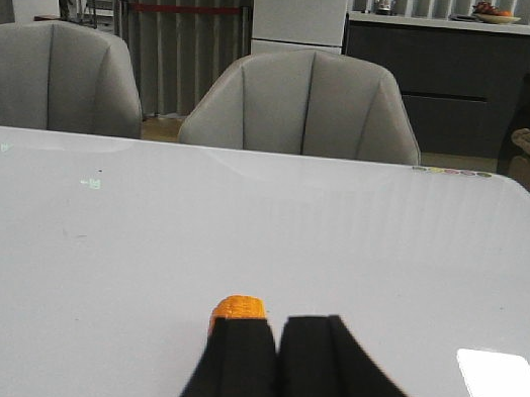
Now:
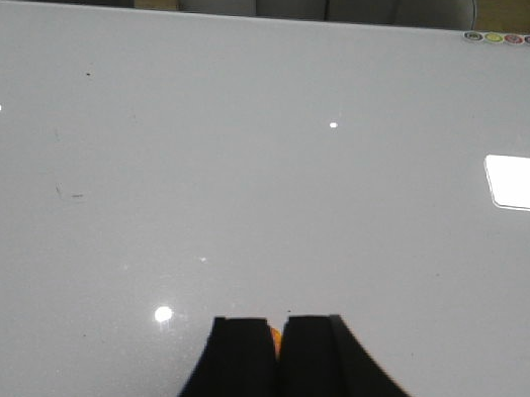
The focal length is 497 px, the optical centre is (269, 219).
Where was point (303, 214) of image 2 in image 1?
[281, 256]
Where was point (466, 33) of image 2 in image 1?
[413, 167]
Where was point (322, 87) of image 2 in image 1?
[297, 187]
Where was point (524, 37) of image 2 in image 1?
[460, 171]
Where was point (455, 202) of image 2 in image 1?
[412, 255]
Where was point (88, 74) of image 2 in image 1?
[100, 170]
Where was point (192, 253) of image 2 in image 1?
[182, 274]
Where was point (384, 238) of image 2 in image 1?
[353, 273]
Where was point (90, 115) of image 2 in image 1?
[99, 192]
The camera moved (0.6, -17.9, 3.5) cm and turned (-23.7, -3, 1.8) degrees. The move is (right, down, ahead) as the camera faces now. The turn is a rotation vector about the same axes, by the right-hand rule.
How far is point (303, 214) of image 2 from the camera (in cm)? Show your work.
Match in image 1: (281, 256)
Lens distortion: small
With the camera's turn undone = (281, 256) rotated by (23.7, 3, -1.8) degrees = (307, 42)
Parallax in y = 42 - 214 = -172 px
Pixels from centre = 42 - 219 = -177 px
Depth = (focal length * move down - pixels from centre * move ahead) / parallax = (497 * (-17.9) - (-177) * 3.5) / (-172) = (-8896.3 - (-619.5)) / (-172) = -8276.8 / (-172) = 48.1 cm
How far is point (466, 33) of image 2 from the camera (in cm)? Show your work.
Match in image 1: (413, 167)
Lens distortion: small
With the camera's turn undone = (413, 167) rotated by (23.7, 3, -1.8) degrees = (460, -74)
Parallax in y = -74 - 33 = -107 px
Pixels from centre = -74 - 219 = -293 px
Depth = (focal length * move down - pixels from centre * move ahead) / parallax = (497 * (-17.9) - (-293) * 3.5) / (-107) = (-8896.3 - (-1025.5)) / (-107) = -7870.8 / (-107) = 73.6 cm
